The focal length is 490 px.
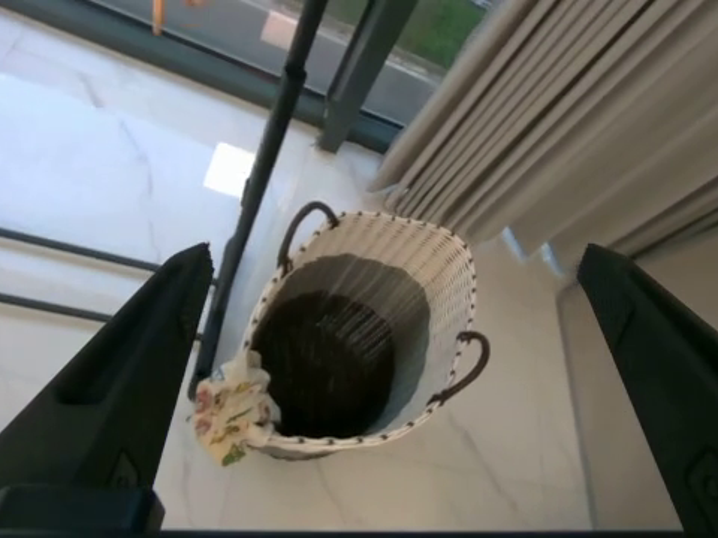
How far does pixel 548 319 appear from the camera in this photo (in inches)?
61.87

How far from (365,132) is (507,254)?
2.036ft

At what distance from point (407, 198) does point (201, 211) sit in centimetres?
58.5

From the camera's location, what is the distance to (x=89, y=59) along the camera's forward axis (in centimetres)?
129.4

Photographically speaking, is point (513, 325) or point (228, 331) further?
point (513, 325)

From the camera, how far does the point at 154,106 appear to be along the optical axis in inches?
51.77

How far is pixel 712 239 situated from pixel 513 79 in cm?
72.2

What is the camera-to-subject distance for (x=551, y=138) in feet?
3.912

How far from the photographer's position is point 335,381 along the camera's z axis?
1.167 meters

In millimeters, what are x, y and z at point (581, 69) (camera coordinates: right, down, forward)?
(483, -434, 1044)

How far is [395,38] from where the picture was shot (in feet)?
3.777

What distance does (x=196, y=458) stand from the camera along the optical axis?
99.7cm

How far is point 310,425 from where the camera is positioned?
1.105m

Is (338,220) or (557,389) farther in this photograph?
(557,389)

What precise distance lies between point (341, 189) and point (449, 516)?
3.046 ft

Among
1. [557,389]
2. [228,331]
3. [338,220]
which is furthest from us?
[557,389]

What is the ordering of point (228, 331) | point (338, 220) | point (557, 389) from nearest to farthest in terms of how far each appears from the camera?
1. point (338, 220)
2. point (228, 331)
3. point (557, 389)

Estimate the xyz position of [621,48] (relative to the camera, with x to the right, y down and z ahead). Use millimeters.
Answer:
(548, -461, 1000)

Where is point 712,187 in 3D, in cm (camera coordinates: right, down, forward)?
(95.9, -22.1, 129.8)

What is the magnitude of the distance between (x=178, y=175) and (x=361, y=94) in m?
0.530

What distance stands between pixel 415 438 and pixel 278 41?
1.145m

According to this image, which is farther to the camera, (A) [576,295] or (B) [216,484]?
(A) [576,295]

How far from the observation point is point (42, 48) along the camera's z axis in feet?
4.116
